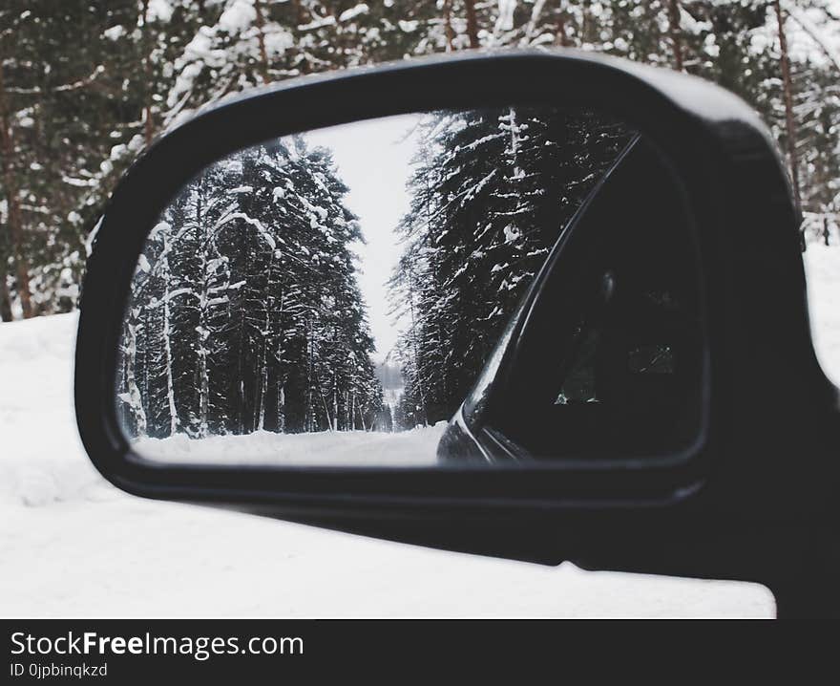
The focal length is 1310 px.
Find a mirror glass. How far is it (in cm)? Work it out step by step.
Position in the image: (348, 286)
Opposite edges: (119, 412), (631, 133)
Size in the image = sqrt((631 - 119)^2 + (412 - 133)^2) = 583 px
Physical size ≈ 17.0 cm
Distance from the camera = focal length * physical size / size in the image = 1310 * 17.0 / 583 = 38.2 cm
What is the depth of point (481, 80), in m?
0.342
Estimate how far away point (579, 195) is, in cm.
39.9
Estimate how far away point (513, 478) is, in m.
0.308
